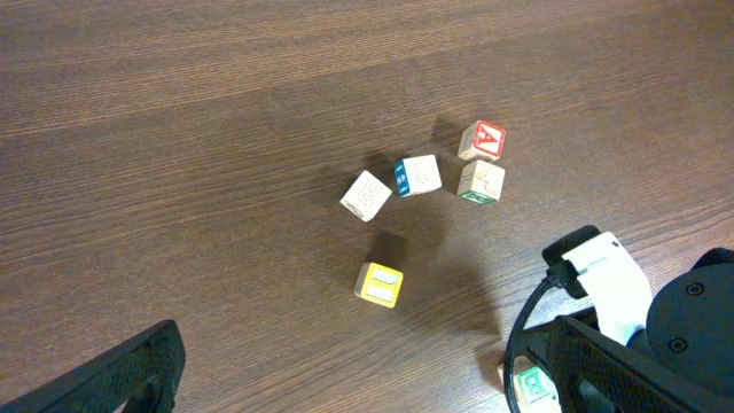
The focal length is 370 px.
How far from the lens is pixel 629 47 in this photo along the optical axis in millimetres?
455

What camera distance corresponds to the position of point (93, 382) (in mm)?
64

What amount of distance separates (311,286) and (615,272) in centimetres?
22.6

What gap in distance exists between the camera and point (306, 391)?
1.011ft

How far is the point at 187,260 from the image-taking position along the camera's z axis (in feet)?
1.000

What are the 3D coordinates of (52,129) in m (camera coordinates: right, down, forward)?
(-0.257, -0.064, 0.299)

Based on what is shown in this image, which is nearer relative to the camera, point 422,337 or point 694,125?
point 422,337

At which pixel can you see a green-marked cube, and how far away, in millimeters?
(482,181), 343 millimeters

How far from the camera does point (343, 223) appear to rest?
0.339 metres

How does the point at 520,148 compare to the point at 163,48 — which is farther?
the point at 520,148

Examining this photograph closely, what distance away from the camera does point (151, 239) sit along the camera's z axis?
0.302m

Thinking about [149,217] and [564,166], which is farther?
[564,166]

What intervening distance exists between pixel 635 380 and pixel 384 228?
0.927ft

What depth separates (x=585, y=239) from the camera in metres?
0.255

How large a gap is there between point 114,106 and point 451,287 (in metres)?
0.337

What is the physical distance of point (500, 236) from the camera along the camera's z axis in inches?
14.62

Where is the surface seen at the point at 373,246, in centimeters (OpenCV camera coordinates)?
(0.5, 3.5, 34.1)
